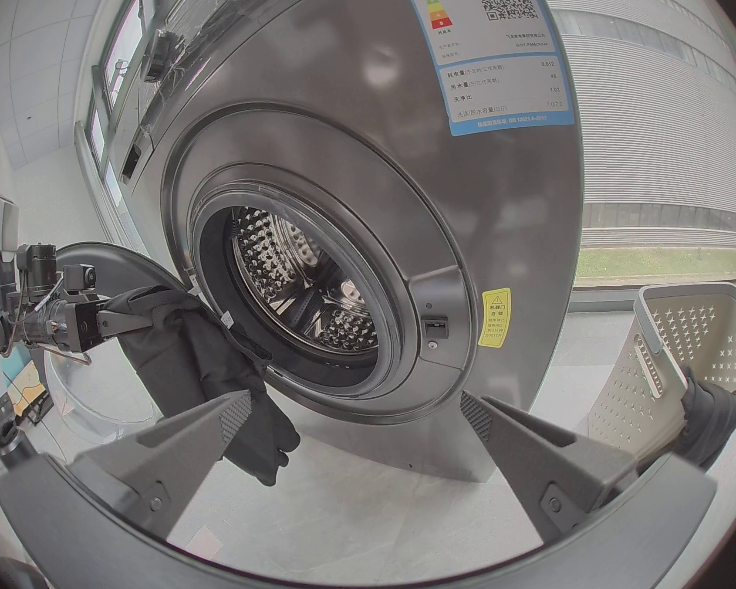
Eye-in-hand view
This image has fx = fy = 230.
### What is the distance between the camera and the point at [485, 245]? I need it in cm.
12.8 cm

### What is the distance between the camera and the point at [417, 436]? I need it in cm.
31.2 cm

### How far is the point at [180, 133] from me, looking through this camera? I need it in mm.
149 mm

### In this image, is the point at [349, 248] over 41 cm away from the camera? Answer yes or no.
no

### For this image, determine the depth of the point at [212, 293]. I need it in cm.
31.8 cm

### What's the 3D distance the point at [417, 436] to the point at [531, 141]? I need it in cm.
36.8 cm

